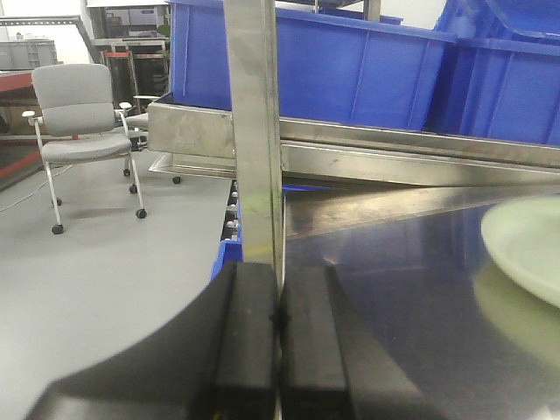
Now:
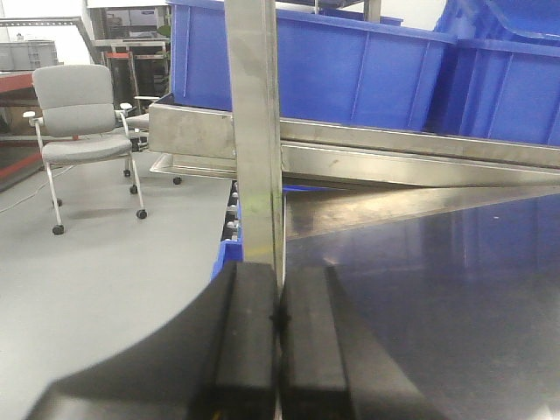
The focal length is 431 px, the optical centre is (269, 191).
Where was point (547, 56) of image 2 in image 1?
[547, 55]
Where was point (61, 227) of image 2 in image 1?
[61, 226]
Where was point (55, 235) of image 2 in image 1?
[55, 235]
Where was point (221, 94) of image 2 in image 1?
[221, 94]
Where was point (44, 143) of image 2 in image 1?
[43, 143]
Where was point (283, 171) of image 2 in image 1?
[283, 171]
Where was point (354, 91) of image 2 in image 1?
[354, 90]
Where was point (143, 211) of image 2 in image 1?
[143, 210]
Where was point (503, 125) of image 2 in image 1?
[503, 124]
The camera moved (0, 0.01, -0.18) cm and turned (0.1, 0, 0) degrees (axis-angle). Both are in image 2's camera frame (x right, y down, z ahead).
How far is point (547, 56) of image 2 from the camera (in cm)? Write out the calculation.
Match in image 1: (547, 55)
Lens distortion: small
Without the rotation = (547, 55) rotated by (-0.1, 0, 0) degrees = (547, 56)
Disparity in x = 547 - 547 = 0 px, too small to triangulate
Depth by eye ≈ 64.1 cm
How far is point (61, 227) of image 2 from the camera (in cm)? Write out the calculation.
Match in image 1: (61, 226)
Lens distortion: small
Without the rotation = (61, 226) rotated by (-0.1, 0, 0) degrees = (61, 227)
Disparity in x = 61 - 61 = 0 px, too small to triangulate
Depth by eye ≈ 247.8 cm
